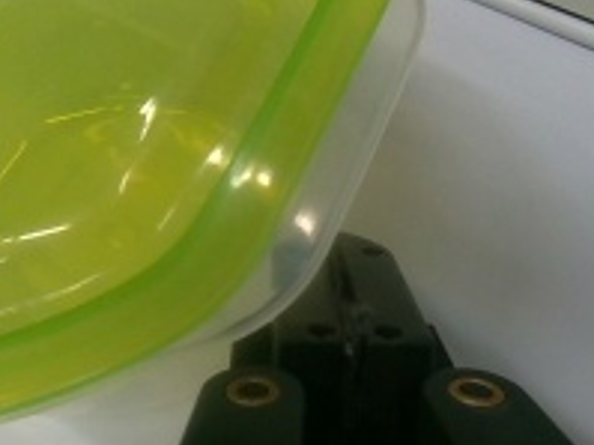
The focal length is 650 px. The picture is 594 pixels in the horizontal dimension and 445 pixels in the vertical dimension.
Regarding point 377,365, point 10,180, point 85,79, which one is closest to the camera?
point 377,365

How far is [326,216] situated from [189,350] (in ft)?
0.114

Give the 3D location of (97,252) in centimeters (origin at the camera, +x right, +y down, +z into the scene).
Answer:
(-3.9, 0.6, 12.3)

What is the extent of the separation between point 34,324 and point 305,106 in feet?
0.233

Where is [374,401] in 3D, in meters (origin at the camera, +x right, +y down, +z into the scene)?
(0.009, 0.021, 0.077)

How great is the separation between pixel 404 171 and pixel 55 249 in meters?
0.073

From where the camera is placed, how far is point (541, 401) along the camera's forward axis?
112 millimetres

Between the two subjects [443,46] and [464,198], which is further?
[443,46]

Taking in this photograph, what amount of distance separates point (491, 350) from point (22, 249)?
0.301ft

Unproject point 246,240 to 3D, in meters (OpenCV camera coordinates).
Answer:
(-0.009, 0.003, 0.118)

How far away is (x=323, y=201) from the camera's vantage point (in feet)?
0.405

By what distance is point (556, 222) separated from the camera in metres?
0.129

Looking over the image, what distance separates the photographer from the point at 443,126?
0.143m

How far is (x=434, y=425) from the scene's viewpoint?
0.221ft

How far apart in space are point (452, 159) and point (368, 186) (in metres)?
0.021

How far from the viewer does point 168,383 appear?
10.4cm

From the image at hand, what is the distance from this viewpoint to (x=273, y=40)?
0.163m

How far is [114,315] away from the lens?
11.0cm

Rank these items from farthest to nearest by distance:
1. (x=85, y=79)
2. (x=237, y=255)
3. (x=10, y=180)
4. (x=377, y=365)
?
(x=85, y=79)
(x=10, y=180)
(x=237, y=255)
(x=377, y=365)

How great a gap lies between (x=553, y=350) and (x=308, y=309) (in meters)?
0.054

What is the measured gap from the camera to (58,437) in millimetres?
98

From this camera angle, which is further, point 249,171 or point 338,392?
point 249,171

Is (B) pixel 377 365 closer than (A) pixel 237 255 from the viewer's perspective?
Yes
